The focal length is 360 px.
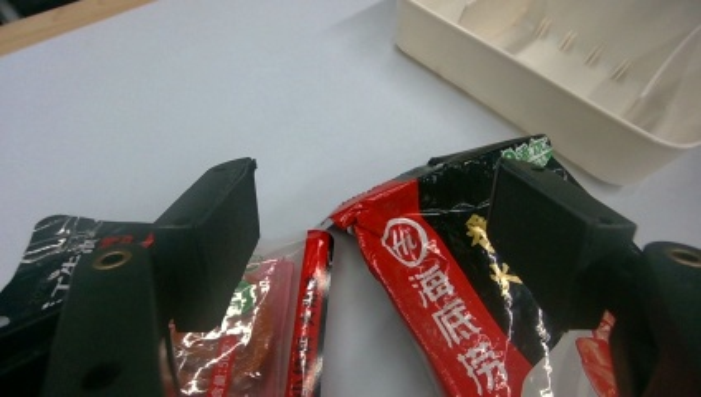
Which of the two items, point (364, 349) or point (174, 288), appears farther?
point (364, 349)

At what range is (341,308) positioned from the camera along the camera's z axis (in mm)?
183

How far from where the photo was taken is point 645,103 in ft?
0.93

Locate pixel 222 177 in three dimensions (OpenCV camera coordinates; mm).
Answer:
(-33, -5, 92)

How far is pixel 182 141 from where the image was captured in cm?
23.3

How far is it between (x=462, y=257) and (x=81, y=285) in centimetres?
15.9

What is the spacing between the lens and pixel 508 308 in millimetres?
166

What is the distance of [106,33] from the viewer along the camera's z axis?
0.942 feet

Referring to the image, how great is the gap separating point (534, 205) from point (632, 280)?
2.6 centimetres

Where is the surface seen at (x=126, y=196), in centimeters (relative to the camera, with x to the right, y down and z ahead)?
(-13.0, -0.1, 20.7)

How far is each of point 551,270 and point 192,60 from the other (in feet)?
0.94

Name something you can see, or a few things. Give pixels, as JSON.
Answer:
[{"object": "small clear packet", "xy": [257, 331]}]

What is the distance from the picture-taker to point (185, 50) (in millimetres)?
284

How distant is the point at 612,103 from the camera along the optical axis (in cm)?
28.9

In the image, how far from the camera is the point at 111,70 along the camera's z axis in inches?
10.40

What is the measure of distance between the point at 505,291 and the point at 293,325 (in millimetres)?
101

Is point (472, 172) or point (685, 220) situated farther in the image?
point (685, 220)

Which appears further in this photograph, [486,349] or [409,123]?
[409,123]
